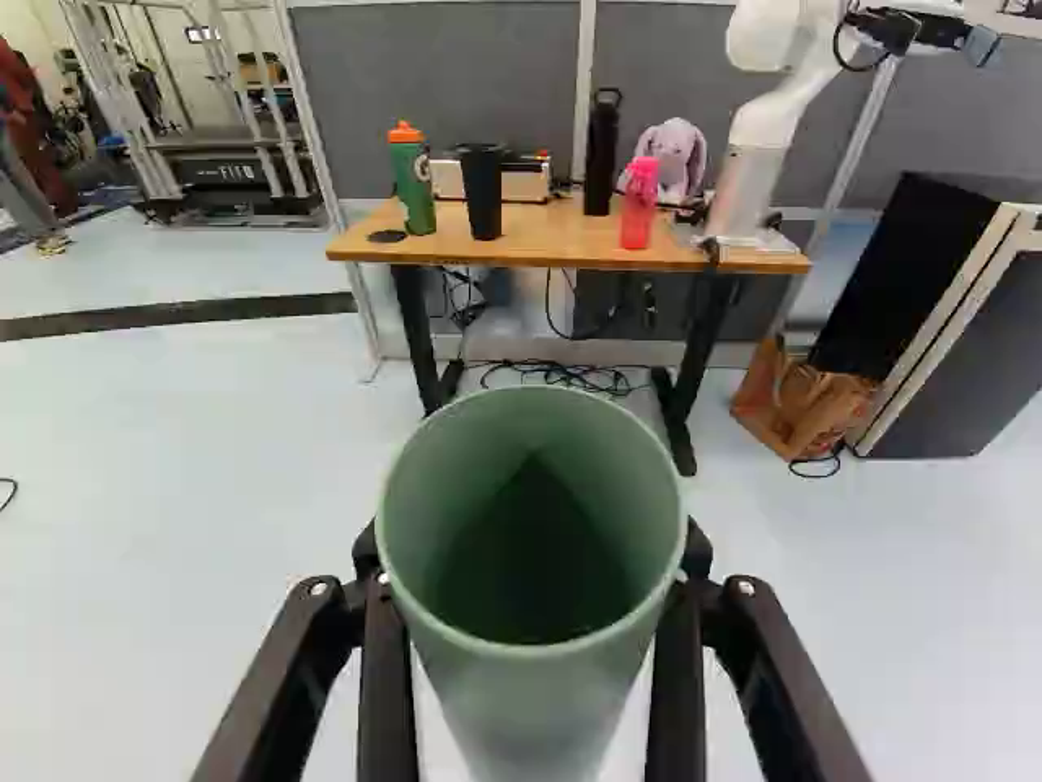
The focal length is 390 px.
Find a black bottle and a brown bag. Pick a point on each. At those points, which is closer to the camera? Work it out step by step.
Black bottle: at (599, 155), depth ≈ 97.1 cm
Brown bag: at (798, 404), depth ≈ 124.7 cm
Comparison: 97.1 < 124.7
Answer: black bottle
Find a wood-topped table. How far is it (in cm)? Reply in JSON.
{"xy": [547, 250], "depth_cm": 86.5}
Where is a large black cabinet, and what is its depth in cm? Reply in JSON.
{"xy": [901, 271], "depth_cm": 109.5}
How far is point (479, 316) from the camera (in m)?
1.561
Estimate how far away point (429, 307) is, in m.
1.515
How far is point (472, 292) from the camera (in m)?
1.489
